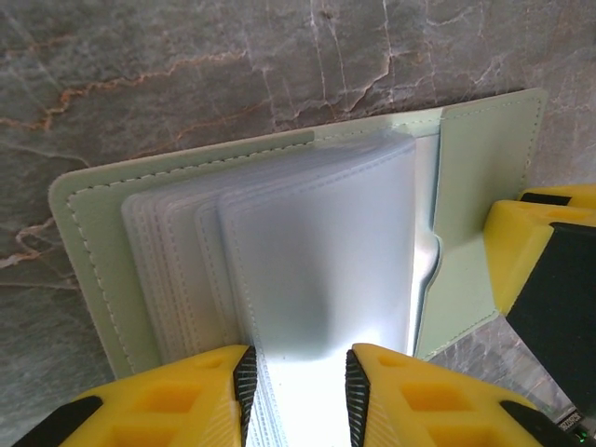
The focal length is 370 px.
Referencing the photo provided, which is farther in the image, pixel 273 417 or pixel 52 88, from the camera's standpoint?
pixel 273 417

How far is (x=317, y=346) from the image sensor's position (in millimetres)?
103

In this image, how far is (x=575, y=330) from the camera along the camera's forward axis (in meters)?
0.104

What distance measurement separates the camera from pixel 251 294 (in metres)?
0.087

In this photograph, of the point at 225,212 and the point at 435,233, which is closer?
the point at 225,212

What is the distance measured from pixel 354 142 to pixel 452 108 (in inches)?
1.57

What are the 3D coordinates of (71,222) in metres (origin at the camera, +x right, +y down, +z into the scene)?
(-0.044, 0.000, 0.073)

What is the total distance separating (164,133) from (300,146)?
0.109 ft

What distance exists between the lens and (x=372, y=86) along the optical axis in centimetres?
9.8

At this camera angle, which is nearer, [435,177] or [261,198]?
[261,198]

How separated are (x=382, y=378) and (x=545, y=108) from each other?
0.441 ft

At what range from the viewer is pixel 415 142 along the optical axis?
10.6 centimetres

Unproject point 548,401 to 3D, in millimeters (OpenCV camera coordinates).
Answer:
(215, 150, 307)

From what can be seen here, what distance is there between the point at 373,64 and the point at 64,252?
0.281 ft

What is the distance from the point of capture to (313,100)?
9.1 cm

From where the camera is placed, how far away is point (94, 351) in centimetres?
8.5

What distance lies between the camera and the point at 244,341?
9.2 cm

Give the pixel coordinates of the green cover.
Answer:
[93,214]
